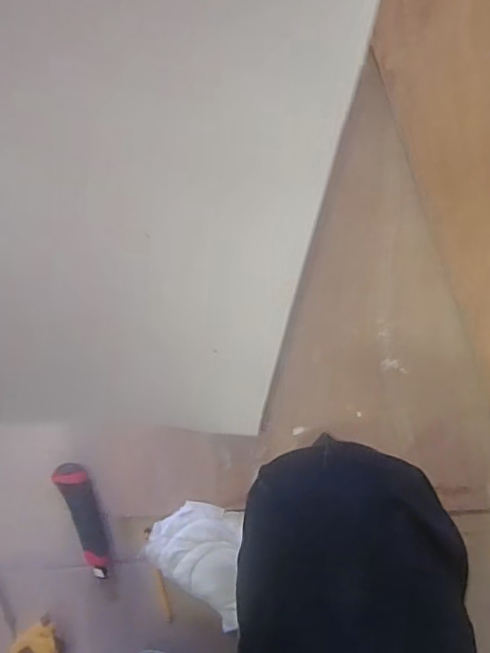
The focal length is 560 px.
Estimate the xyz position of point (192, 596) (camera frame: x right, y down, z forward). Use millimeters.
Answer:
(-65, 336, 659)

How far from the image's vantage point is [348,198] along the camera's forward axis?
680 mm

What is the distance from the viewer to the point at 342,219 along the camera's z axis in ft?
2.223

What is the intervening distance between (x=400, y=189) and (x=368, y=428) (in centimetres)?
28.8

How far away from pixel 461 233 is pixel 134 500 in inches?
20.00

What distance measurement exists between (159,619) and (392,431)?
0.382 metres

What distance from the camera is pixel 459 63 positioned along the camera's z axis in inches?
26.84

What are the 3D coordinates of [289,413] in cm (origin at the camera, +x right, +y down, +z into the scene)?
(5.6, 10.9, 67.1)

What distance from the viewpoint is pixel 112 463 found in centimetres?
67.2

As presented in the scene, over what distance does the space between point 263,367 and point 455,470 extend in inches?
10.79

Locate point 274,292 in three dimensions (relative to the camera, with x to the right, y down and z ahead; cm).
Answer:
(3.2, -3.3, 58.4)

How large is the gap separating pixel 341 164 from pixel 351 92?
11.7 centimetres

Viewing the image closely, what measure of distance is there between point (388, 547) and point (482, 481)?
0.372 metres

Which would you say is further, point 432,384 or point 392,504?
point 432,384

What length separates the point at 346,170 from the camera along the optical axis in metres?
0.684

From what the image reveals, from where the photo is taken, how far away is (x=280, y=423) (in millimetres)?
669

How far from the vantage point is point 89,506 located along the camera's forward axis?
694mm

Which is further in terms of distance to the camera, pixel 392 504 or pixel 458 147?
pixel 458 147

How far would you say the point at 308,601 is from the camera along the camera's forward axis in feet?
1.085

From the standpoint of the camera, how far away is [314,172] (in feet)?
1.878
